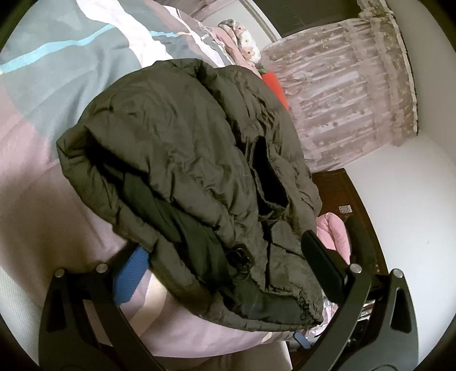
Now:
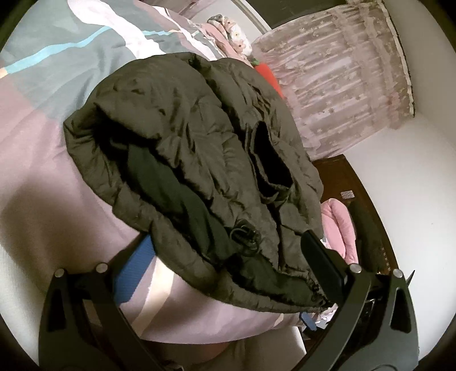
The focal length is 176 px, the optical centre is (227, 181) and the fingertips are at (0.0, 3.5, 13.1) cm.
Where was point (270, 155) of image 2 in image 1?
[267, 172]
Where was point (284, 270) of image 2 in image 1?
[271, 290]
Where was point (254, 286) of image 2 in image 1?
[241, 311]
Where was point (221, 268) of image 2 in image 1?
[215, 291]
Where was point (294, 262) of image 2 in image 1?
[282, 282]
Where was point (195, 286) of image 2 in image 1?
[188, 307]
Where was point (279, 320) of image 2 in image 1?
[267, 337]
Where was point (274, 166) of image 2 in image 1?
[269, 184]
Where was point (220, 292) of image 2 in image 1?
[211, 314]
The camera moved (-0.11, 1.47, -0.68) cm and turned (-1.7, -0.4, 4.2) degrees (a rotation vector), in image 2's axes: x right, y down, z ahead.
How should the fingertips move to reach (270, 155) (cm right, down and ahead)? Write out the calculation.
Same point in image 1: (267, 172)
Lens distortion: small
Corrected for the turn = (267, 172) rotated by (1.7, 0.4, -4.2) degrees = (267, 164)
Parallax in y = 164 − 155 = 9 px, too small to triangulate
Depth ≈ 23.1 cm
Right of the camera = (x − centre x) × depth ÷ focal length = (270 − 227) × 23.1 ÷ 176 = 5.6 cm
Down from the camera = (y − centre y) × depth ÷ focal length = (155 − 181) × 23.1 ÷ 176 = -3.4 cm
Offset = (right, down, depth) − fingertips = (5.6, -3.4, 23.1) − (0.0, 3.5, 13.1) = (5.6, -6.9, 10.0) cm
Between the fingers? no
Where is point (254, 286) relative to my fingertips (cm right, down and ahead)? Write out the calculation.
Same point in image 1: (241, 311)
Lens distortion: too large to triangulate
Depth ≈ 14.4 cm
Right of the camera ≈ 2.5 cm
Down from the camera ≈ 9.9 cm
Offset = (right, down, depth) − fingertips = (2.5, 9.9, 14.4) − (0.0, 3.5, 13.1) = (2.5, 6.4, 1.3) cm
Between the fingers? no
